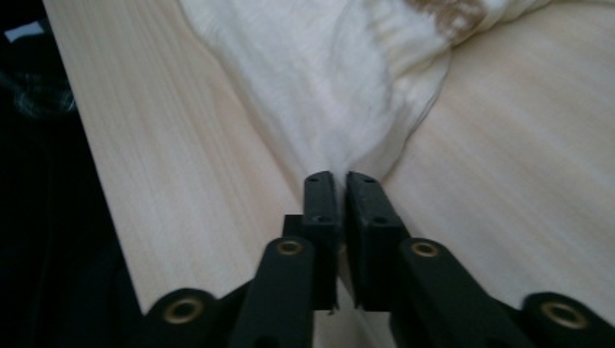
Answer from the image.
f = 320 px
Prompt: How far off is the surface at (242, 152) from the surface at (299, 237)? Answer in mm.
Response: Around 76 mm, point to point.

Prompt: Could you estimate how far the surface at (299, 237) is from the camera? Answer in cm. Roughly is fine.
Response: Estimated at 7 cm.

